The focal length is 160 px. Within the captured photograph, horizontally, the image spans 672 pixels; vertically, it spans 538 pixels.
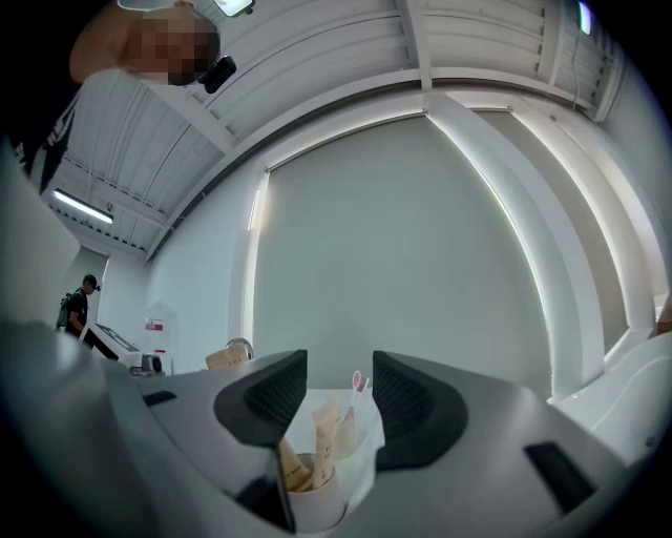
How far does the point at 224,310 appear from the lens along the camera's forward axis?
0.896 metres

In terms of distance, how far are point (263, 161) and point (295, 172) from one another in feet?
1.574

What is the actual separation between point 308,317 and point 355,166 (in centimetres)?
105.7

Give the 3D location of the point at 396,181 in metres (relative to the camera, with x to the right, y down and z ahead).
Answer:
(0.363, -0.559, 0.863)

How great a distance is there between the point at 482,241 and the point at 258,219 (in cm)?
150.2

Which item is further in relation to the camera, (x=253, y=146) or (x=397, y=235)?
(x=253, y=146)

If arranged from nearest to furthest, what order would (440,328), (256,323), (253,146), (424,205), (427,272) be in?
(440,328) < (427,272) < (424,205) < (256,323) < (253,146)

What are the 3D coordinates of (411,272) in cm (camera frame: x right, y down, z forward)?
(34.7, 0.3, 70.5)

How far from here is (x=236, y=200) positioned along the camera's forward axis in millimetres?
1205

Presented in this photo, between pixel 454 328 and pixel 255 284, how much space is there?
1169mm

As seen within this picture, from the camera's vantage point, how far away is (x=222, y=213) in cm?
125.5

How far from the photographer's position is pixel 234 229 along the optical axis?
3.532ft

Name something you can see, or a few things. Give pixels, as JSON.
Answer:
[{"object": "translucent cup", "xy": [349, 429]}, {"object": "pink toothbrush", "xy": [360, 388]}, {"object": "white paper cup", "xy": [314, 507]}]

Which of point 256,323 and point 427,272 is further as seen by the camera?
point 256,323

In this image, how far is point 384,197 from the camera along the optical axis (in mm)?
860

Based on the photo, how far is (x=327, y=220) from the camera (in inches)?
37.56

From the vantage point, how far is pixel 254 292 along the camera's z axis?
3.287 ft

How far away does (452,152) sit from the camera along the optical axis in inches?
30.60
